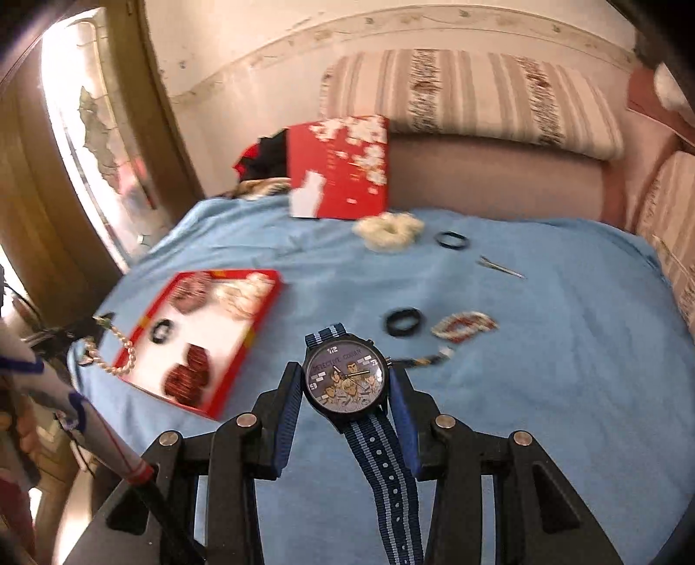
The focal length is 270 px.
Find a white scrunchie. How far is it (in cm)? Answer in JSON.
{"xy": [385, 232], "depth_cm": 46.1}
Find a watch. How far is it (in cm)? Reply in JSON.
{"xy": [346, 371], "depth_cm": 11.1}
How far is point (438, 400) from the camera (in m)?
0.258
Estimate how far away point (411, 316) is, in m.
0.338
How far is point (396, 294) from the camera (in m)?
0.375
